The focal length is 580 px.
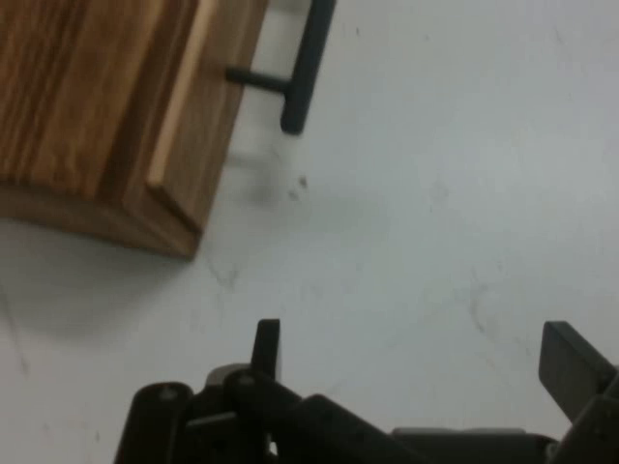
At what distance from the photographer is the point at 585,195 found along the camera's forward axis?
1.350 ft

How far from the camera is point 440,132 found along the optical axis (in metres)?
0.43

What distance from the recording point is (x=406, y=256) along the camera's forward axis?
407 mm

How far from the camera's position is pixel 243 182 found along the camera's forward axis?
1.398 ft

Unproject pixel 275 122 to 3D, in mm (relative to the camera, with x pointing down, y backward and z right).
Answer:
(-82, -437, -26)

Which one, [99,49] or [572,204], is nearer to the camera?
[99,49]

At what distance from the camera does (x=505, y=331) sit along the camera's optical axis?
39.1 cm

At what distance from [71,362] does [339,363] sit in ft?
0.60

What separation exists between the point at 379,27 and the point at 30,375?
357 mm

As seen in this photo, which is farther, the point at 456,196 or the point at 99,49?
the point at 456,196

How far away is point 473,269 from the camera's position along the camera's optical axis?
40.2cm

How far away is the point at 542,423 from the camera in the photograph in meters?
0.38

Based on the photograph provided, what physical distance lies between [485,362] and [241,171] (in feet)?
0.70

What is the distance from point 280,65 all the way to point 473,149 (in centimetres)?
15.9

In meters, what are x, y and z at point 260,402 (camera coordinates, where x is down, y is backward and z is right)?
(0.035, -0.121, -0.010)

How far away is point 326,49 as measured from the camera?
1.482 feet

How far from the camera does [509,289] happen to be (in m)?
0.40

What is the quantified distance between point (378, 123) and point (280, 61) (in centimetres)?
9.1

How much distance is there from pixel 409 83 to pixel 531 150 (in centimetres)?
10.1

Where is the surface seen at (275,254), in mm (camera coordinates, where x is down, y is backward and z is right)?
(17, -411, -25)

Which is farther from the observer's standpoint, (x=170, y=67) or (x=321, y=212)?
(x=321, y=212)
